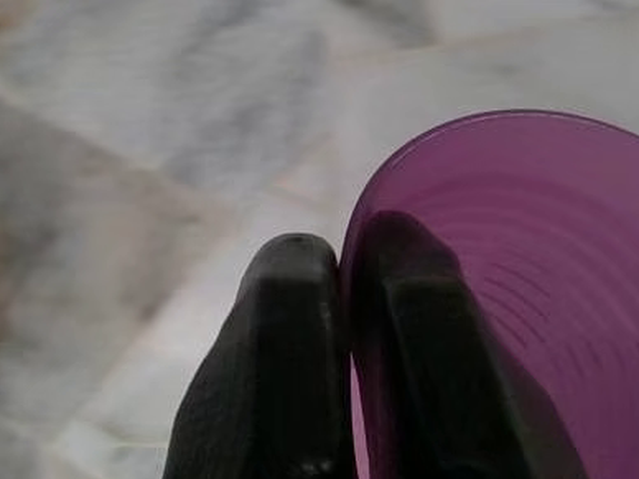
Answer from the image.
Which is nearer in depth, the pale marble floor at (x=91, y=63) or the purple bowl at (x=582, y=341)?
The purple bowl is the nearer one.
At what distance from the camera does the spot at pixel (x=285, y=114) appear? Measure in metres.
0.709 m or so.
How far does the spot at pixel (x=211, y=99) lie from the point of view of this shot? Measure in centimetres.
It's roughly 73.8 cm from the lens.
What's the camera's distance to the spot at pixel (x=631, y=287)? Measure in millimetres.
134 mm, roughly.
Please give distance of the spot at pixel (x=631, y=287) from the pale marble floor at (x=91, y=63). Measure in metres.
The distance is about 0.751 m.
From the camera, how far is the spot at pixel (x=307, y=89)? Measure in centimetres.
About 70.5 cm.
